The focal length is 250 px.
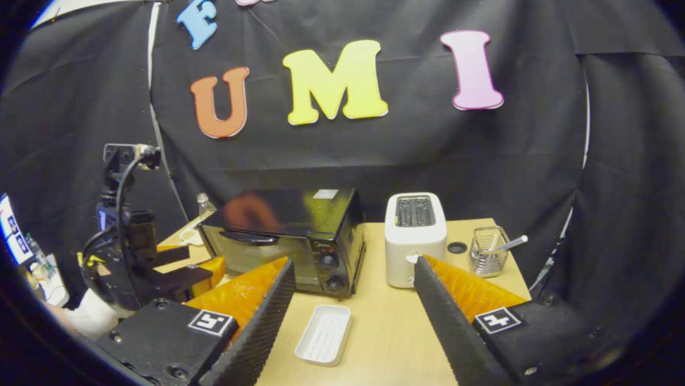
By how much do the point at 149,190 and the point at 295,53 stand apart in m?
0.917

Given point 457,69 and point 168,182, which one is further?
point 168,182

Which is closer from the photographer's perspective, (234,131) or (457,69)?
(457,69)

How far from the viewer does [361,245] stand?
561 mm

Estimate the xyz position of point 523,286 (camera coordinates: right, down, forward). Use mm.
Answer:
(384, 245, 380)

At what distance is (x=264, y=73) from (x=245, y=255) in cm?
70.0

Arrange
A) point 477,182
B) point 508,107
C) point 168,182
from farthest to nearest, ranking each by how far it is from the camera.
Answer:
point 168,182, point 477,182, point 508,107

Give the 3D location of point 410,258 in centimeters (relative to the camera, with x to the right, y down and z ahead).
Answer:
(12.3, 13.9, 42.3)

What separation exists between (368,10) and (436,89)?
0.391 m

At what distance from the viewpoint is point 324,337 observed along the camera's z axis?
0.370m

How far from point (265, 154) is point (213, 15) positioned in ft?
2.560

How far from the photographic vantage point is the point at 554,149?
58.5 cm

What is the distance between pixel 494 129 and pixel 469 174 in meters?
0.187

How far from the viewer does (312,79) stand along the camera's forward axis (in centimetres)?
73.5

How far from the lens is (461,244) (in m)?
0.560

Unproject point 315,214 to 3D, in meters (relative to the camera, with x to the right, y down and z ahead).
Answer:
(-0.054, 0.051, 0.484)

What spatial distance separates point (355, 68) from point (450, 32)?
350 mm

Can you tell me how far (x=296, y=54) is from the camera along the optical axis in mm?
711

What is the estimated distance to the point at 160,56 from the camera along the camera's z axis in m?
0.800

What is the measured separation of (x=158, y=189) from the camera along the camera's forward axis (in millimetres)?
928

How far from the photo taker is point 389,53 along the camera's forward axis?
63.7 cm

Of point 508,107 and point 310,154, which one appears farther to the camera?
point 310,154

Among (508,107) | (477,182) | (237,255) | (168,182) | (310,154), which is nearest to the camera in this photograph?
(237,255)
